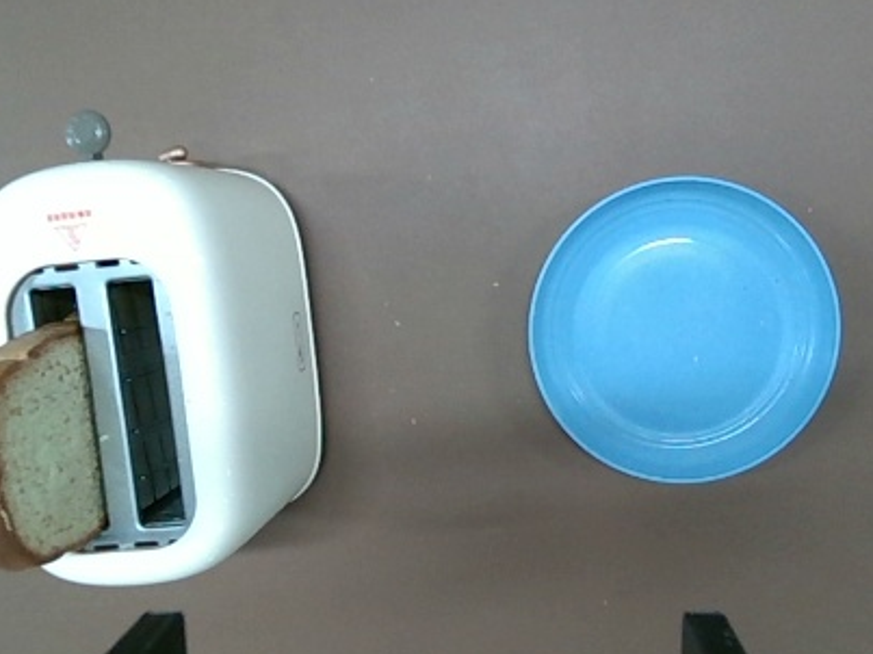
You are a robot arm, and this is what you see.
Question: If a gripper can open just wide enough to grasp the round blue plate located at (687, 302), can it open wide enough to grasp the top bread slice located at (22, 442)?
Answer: Yes

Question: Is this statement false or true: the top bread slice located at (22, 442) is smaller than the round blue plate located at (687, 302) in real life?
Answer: True

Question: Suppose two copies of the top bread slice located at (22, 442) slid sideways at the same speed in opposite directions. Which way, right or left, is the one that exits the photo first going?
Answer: Left

